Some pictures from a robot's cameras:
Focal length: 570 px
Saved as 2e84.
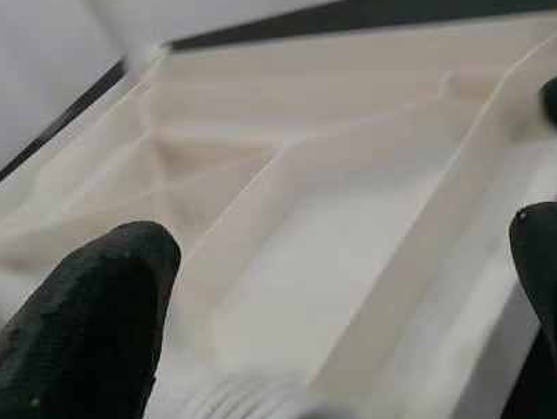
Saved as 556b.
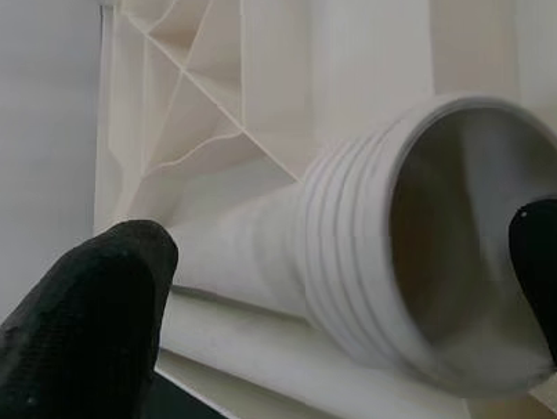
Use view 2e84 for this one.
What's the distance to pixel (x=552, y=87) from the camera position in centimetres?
13.3 cm
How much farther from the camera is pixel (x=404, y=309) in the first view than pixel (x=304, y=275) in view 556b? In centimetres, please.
11.2 cm
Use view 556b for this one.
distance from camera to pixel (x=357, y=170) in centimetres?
8.5 cm
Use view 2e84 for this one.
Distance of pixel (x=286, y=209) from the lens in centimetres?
30.5 cm
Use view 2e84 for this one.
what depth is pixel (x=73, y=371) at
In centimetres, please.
6.5 cm
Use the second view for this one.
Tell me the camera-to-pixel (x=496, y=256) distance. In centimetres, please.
9.8 cm
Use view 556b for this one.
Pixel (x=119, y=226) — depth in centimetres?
9.9 cm
